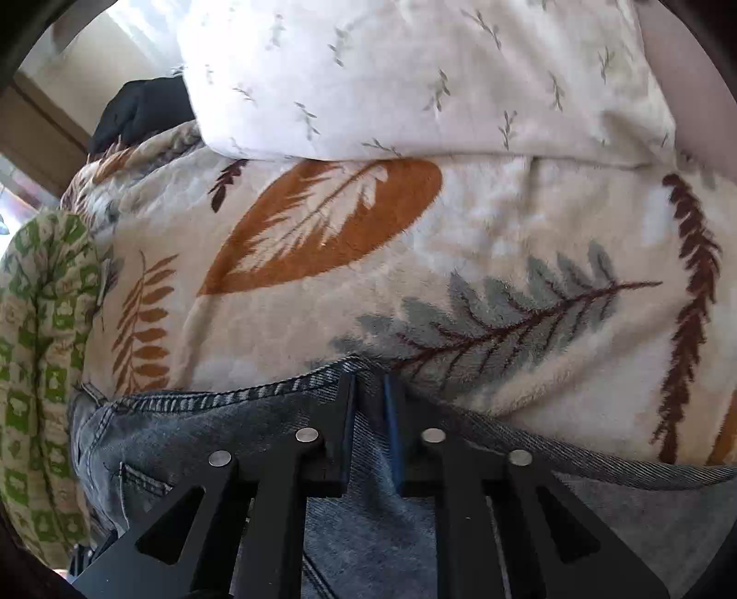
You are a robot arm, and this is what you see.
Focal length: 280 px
(1) Need to know how much deeper pixel (271, 355) is than pixel (354, 372). Use inches.
Solution: 1.8 in
(2) Of pixel (580, 157) and pixel (155, 452), which one is farther from the camera?
Solution: Pixel (580, 157)
(3) Give me the range from the camera to pixel (478, 146). Use inches.
Solution: 5.5 in
(4) Are the camera and pixel (499, 258) separated by more than 3.8 in? Reply YES or NO.
Solution: YES
(5) the depth at pixel (142, 278) (inches)?
Solution: 8.2 in
(6) For the log: distance between pixel (271, 355) and pixel (142, 278) (inches)?
Solution: 7.2 in
